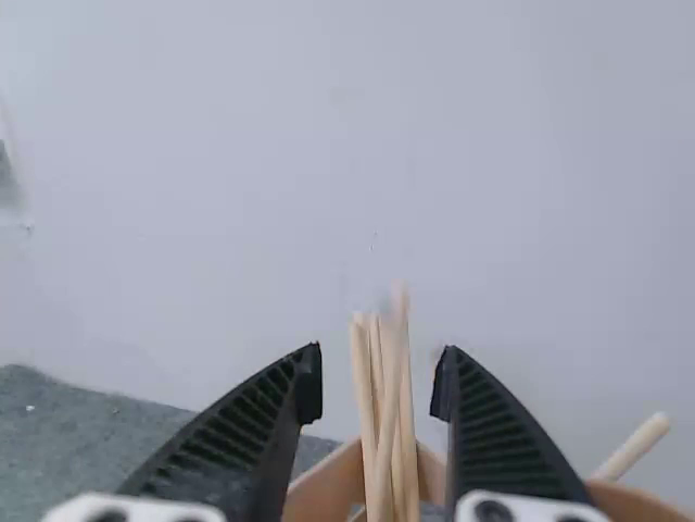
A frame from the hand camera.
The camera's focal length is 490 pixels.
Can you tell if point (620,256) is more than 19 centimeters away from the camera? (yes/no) Yes.
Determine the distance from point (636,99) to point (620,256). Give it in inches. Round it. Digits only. 4
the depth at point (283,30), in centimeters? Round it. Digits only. 35
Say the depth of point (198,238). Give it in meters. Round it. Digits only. 0.45
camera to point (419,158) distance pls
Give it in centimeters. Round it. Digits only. 35
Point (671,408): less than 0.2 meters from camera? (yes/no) No.
